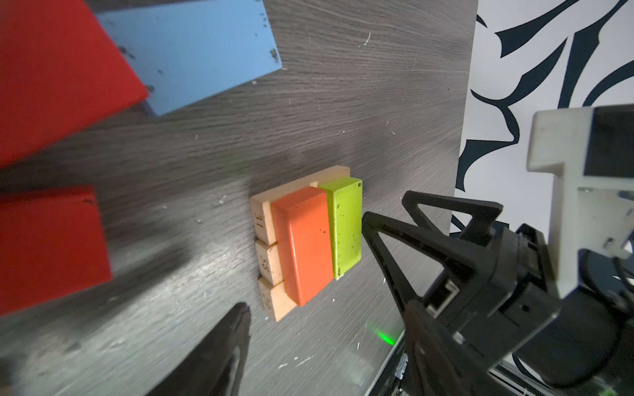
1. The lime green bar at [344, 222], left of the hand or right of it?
Right.
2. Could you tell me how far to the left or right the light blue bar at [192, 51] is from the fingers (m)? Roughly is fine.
0.05 m to the left.
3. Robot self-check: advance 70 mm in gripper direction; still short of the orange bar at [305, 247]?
No.
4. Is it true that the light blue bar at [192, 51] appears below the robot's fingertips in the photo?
No.
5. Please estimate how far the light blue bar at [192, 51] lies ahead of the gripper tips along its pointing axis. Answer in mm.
33 mm.
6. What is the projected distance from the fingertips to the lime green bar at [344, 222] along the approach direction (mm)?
56 mm.
